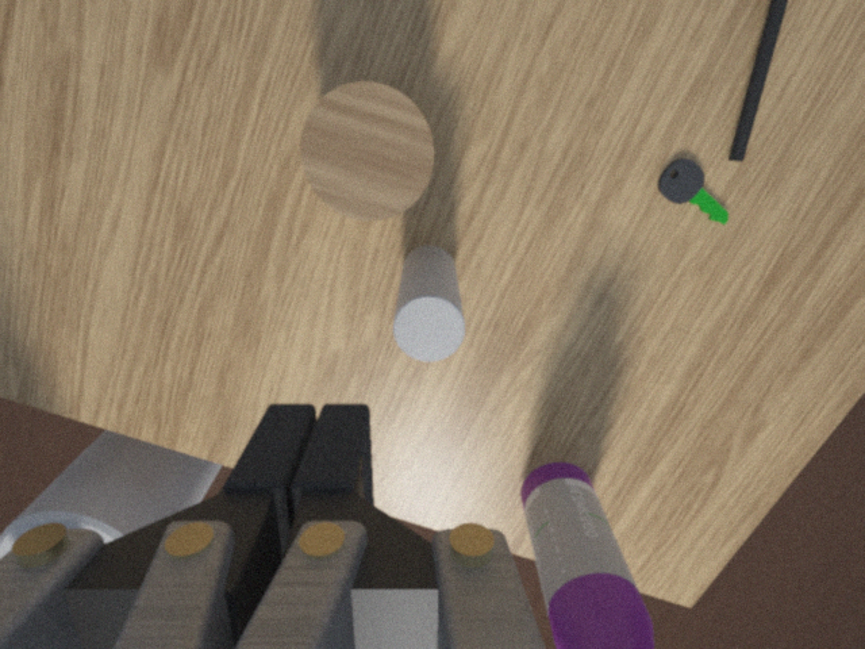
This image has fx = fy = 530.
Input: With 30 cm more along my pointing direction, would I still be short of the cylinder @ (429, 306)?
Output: No
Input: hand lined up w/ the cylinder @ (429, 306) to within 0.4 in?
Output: No
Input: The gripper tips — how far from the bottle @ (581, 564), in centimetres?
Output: 20.1 cm
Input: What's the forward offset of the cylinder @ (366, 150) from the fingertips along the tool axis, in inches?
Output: 5.4 in
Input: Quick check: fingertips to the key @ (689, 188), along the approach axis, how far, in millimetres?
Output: 184 mm
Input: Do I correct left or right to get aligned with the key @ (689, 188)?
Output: Right
